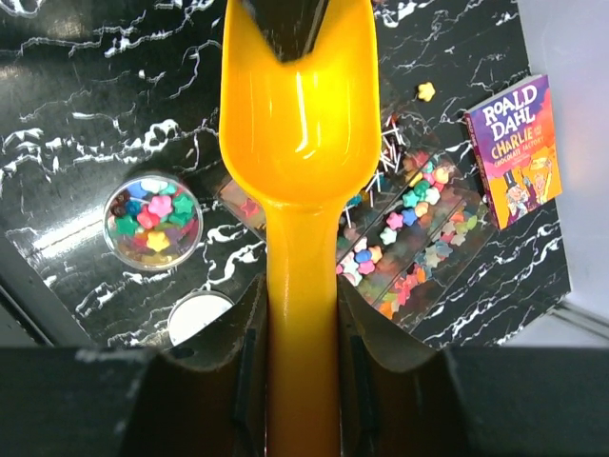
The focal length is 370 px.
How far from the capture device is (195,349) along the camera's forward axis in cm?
7.6

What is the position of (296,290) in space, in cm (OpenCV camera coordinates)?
(-0.4, 1.8, 11.3)

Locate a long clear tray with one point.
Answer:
(456,249)

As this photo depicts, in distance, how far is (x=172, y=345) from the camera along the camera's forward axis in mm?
456

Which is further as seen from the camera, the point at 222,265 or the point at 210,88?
the point at 222,265

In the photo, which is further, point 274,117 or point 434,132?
point 434,132

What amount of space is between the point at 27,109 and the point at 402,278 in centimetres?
48.1

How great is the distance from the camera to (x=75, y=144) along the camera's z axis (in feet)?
1.230

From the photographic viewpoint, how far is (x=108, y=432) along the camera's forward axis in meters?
0.031

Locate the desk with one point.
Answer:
(87, 106)

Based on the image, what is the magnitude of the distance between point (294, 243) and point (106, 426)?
8.8cm

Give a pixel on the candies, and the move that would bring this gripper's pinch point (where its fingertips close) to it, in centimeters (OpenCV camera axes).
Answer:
[153, 212], offset (-15.4, -3.9, 22.5)

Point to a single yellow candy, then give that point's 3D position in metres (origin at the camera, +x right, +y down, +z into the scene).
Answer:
(425,90), at (0.156, -0.188, 0.493)

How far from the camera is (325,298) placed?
0.376 ft

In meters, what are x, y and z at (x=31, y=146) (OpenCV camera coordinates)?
(-0.272, -0.085, 0.362)

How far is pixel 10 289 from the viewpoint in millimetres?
386

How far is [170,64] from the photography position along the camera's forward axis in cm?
38.9

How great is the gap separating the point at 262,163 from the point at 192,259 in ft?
1.088

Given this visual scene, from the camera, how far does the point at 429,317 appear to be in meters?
0.596

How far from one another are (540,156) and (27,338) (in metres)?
0.726

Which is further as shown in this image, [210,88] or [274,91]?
[210,88]

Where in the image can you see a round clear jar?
[108, 228]
